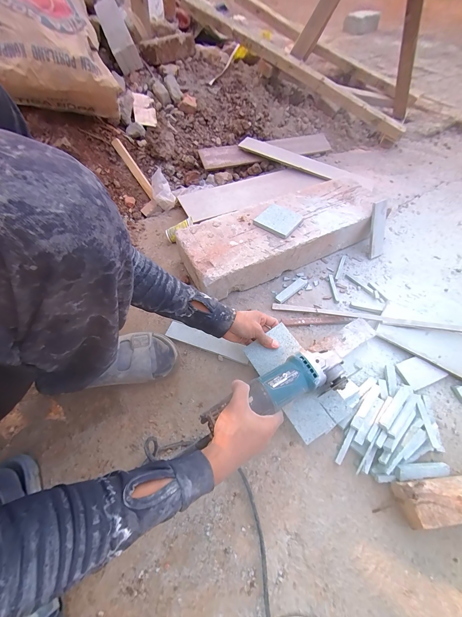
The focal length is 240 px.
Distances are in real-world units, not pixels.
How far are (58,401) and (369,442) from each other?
599 mm

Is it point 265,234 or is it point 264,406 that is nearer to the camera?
point 264,406

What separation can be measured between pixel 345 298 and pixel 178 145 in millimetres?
850

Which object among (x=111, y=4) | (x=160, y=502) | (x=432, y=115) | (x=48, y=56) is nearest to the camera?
(x=160, y=502)

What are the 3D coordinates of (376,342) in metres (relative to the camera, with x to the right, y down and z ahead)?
(0.340, 0.078, 0.550)

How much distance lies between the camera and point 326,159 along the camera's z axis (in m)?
1.054

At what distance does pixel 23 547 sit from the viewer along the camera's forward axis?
189mm

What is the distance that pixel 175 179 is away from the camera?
2.965 feet

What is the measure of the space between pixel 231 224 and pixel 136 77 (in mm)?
805

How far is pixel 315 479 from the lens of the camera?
15.93 inches

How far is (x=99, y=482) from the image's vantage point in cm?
24.8

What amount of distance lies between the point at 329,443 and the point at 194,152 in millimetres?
1056

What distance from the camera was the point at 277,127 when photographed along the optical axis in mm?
1077

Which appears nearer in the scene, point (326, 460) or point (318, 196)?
point (326, 460)

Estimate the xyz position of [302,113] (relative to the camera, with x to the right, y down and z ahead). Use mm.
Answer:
(333, -905, 1097)

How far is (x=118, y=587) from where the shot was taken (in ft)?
1.100

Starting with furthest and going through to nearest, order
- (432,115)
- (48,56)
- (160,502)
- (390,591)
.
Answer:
(432,115), (48,56), (390,591), (160,502)

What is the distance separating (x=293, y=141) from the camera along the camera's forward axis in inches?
41.09

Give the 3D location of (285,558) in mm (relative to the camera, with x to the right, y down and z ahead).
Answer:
(81, 373, 352)

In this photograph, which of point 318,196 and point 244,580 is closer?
point 244,580

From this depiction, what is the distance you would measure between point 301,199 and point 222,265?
35.2 cm

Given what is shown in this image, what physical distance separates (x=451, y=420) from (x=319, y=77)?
55.39 inches

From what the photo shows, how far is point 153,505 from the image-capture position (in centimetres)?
23.4
